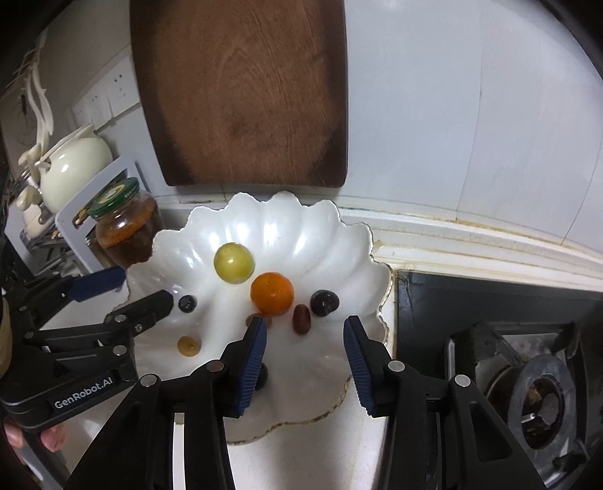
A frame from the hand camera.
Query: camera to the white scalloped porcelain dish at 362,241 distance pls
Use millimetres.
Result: Roughly 234mm.
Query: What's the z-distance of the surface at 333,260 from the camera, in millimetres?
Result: I'd estimate 267mm.
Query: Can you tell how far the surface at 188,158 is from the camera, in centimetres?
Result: That's 25.9cm.
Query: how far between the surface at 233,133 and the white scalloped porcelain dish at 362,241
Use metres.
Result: Just about 0.185m.
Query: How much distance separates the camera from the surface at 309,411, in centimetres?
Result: 12.9cm, roughly.
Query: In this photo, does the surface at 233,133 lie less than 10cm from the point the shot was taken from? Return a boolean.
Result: false
